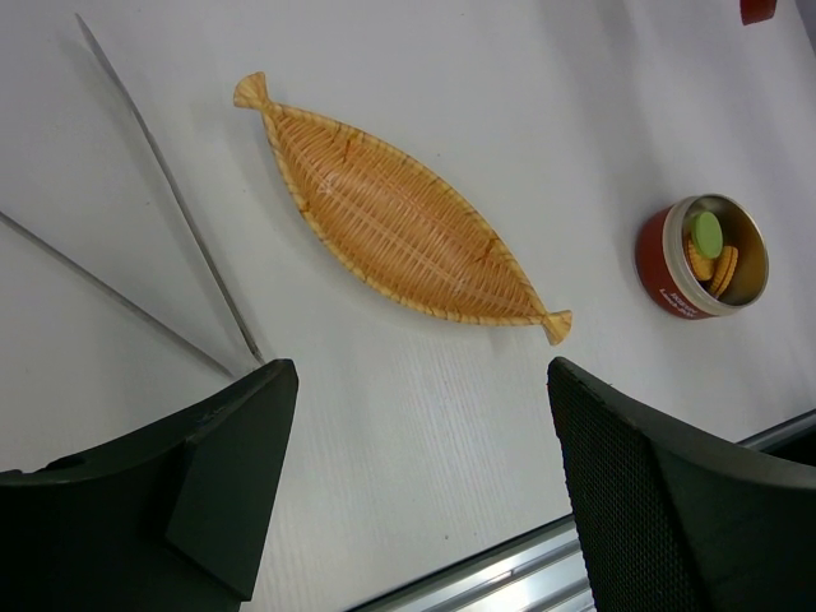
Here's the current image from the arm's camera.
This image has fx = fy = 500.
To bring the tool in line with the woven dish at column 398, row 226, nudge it left.
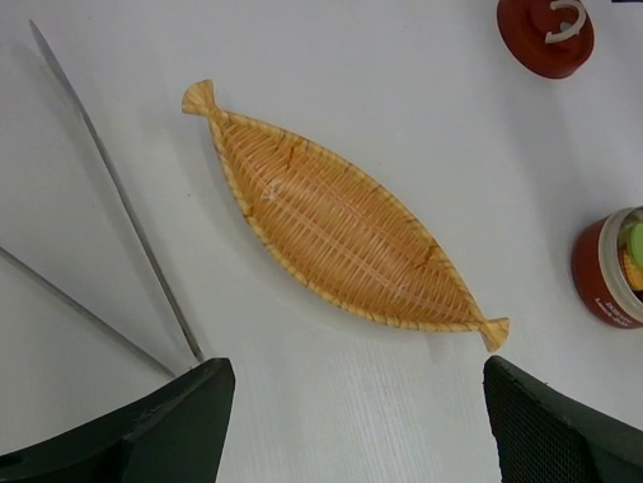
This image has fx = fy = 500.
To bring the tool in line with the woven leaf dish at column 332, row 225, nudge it left.
